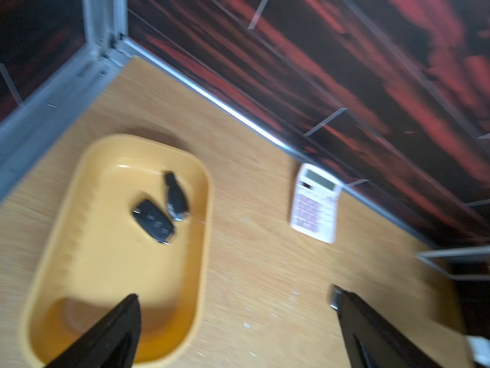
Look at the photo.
Input: left or right: which way does the black key fob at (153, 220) go to reach the white calculator?
Options: right | left
Output: right
Input: Is the white calculator positioned nearer to the camera than the black key fob, or farther away from it? Answer with closer or farther.
Options: farther | closer
Output: farther
